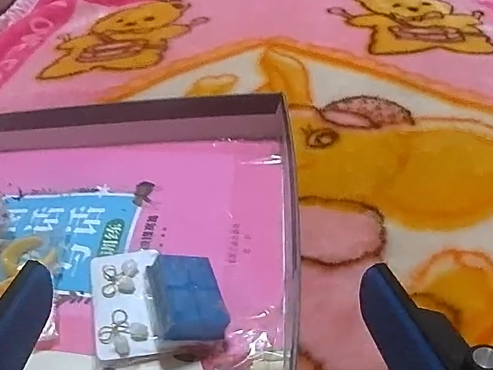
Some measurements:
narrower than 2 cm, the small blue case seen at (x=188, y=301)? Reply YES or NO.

NO

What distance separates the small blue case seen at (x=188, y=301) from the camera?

18.6 cm

